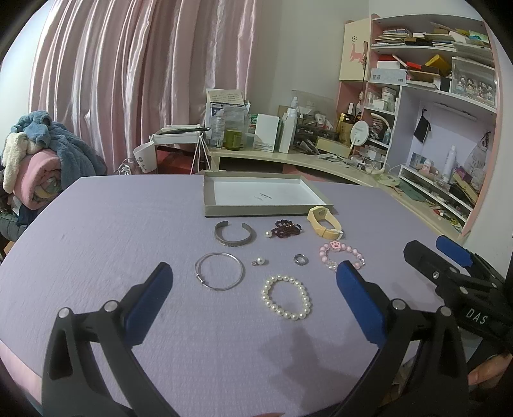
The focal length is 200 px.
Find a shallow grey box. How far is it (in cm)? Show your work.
Pixel: (230, 194)
Edge pixels: (203, 194), (320, 192)
Size in the image = √((320 - 203)² + (194 - 192)²) = 117 px
Actual size ≈ 30.8 cm
Distance from the camera = focal length · actual size / size in the image = 200 · 30.8 / 117 = 52.6 cm
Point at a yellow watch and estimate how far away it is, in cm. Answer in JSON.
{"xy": [317, 213], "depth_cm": 40.9}
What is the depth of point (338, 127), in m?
1.231
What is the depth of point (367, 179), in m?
0.860
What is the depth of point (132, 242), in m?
0.289
